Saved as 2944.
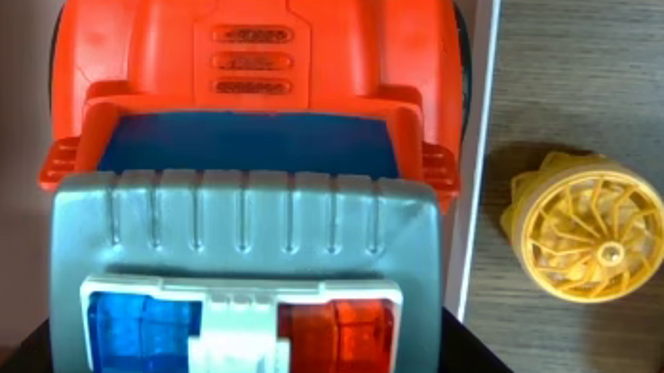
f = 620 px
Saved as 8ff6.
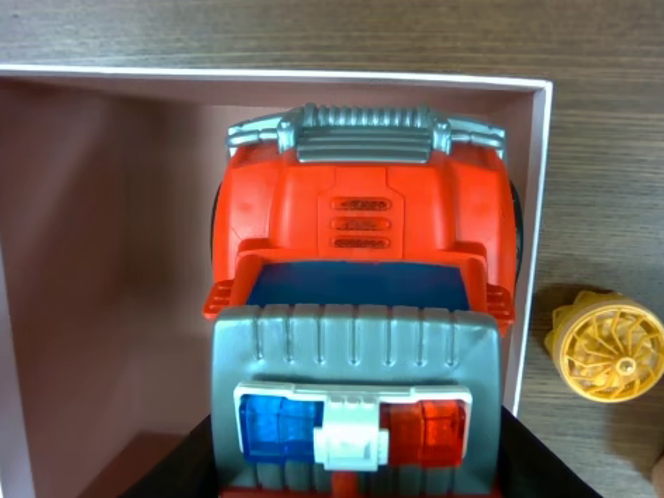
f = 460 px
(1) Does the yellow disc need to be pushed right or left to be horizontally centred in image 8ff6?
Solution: left
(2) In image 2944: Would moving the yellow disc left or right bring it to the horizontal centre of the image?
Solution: left
